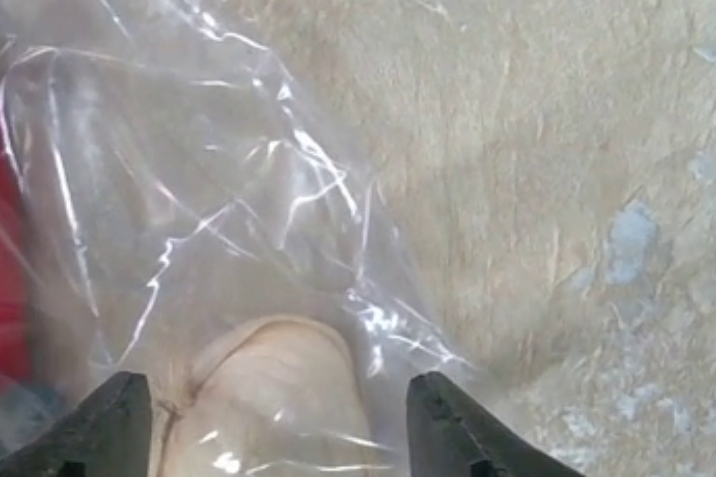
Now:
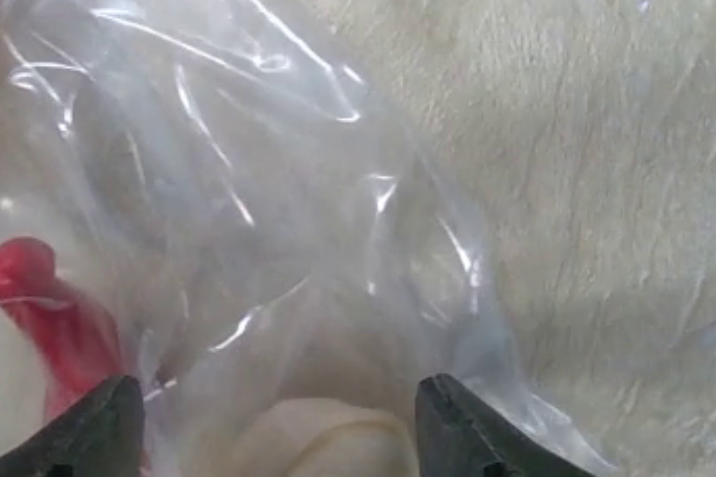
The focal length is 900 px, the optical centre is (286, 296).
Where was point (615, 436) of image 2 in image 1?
[524, 387]
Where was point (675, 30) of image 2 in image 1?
[489, 42]
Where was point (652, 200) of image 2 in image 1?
[504, 176]
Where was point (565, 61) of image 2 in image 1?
[417, 79]
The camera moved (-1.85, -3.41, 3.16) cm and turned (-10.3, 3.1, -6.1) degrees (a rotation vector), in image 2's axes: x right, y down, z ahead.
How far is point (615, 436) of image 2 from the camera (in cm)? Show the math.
In image 1: (524, 387)
Lens distortion: small
With the camera's turn undone = (524, 387) rotated by (10.3, -3.1, 6.1) degrees = (469, 247)
Parallax in y = 247 - 436 = -189 px
Pixels from centre = 247 - 296 = -49 px
Depth = (focal length · move down - pixels from centre · move ahead) / parallax = (900 · (-3.41) - (-49) · 3.16) / (-189) = (-3069 - (-154.84)) / (-189) = -2914.16 / (-189) = 15.4 cm
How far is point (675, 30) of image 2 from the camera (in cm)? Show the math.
In image 1: (489, 42)
Lens distortion: small
With the camera's turn undone = (489, 42) rotated by (10.3, -3.1, 6.1) degrees = (486, -117)
Parallax in x = 486 - 675 = -189 px
Pixels from centre = 486 - 286 = 200 px
Depth = (focal length · move right - pixels from centre · move ahead) / parallax = (900 · (-1.85) - 200 · 3.16) / (-189) = (-1665 - 632) / (-189) = -2297 / (-189) = 12.2 cm
